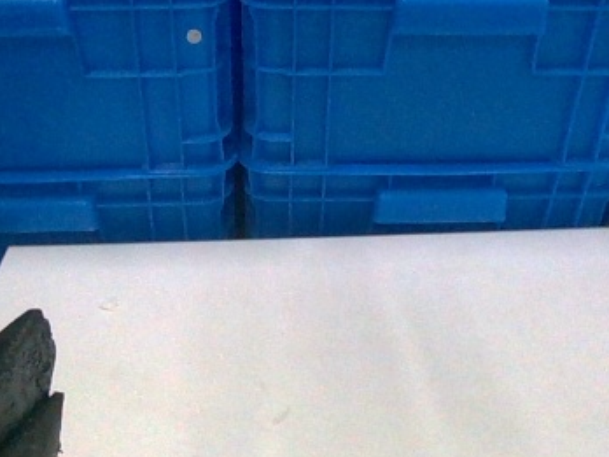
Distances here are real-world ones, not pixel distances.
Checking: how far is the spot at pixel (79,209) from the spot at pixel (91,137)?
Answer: 0.058 m.
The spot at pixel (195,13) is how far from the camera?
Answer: 0.464 m.
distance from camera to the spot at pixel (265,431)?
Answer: 0.409 m.
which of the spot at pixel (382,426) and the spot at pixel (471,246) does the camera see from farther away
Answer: The spot at pixel (471,246).
